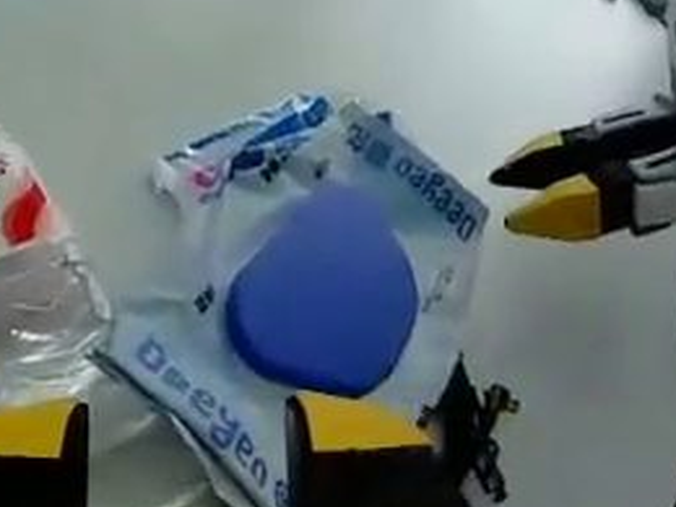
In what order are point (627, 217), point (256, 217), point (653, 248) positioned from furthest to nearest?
point (653, 248) > point (256, 217) > point (627, 217)

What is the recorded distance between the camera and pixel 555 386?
0.996 ft

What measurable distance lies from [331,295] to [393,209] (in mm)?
76

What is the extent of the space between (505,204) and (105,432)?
0.302m

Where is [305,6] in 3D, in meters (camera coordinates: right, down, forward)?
(-0.020, -0.203, 0.423)

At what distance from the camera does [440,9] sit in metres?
0.544

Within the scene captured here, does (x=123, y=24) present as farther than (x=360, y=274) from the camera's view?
Yes

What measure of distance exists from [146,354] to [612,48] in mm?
919

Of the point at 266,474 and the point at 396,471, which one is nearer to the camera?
the point at 396,471

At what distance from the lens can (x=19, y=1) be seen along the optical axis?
285mm

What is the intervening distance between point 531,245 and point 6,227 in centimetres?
32.2

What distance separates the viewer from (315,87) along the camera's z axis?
359 mm

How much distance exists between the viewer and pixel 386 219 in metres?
0.267

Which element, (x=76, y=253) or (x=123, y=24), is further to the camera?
(x=123, y=24)

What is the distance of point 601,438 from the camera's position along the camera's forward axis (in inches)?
11.79

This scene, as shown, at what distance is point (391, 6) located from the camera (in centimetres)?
49.5

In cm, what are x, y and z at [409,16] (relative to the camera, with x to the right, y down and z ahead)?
(7.8, -22.2, 49.5)

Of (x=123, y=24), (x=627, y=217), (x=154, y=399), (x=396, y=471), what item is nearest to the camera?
(x=396, y=471)

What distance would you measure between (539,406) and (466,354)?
58 millimetres

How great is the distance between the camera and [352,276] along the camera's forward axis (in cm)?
22.9

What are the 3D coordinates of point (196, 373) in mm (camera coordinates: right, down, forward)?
(-41, 36, 158)

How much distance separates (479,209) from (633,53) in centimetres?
81.2

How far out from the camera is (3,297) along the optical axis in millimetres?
146
